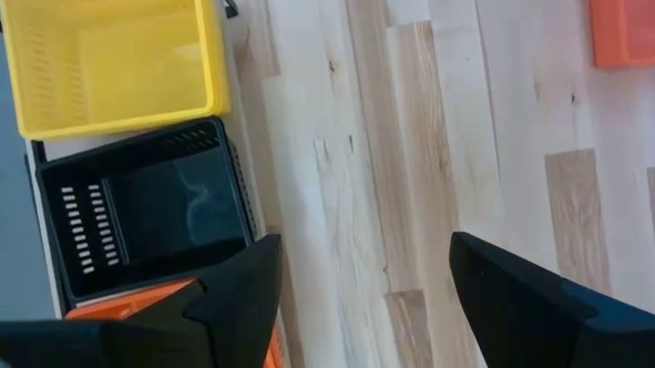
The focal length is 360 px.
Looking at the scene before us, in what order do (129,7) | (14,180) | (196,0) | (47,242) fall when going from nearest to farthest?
(196,0) → (129,7) → (47,242) → (14,180)

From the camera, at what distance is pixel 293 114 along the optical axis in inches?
14.50

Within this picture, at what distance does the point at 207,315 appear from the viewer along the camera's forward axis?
6.1cm

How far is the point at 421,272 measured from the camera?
35.9 centimetres

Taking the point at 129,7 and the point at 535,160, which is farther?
the point at 535,160

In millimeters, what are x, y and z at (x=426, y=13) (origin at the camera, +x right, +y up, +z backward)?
(97, 168, -352)

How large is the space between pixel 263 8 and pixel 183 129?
17.4 centimetres

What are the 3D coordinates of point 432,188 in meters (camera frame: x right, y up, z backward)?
(0.105, -0.005, -0.356)

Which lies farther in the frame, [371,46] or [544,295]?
[371,46]

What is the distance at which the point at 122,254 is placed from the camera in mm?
336

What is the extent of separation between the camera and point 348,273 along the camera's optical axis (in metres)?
0.367

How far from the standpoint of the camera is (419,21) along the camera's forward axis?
353 mm

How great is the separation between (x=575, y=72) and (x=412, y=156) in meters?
0.174

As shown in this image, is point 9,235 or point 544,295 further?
point 9,235

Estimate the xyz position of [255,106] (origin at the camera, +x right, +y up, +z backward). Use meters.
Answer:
(-0.074, 0.079, -0.372)

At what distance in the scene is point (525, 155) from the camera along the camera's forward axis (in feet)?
1.135

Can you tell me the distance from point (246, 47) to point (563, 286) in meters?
0.367

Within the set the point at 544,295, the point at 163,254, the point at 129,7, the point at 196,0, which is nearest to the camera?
the point at 544,295

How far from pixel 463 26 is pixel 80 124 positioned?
1.193ft

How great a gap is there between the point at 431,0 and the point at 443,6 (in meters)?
0.013

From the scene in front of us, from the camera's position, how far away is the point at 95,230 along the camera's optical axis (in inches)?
12.53

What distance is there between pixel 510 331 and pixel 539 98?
1.099ft

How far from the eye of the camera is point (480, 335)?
3.49 inches
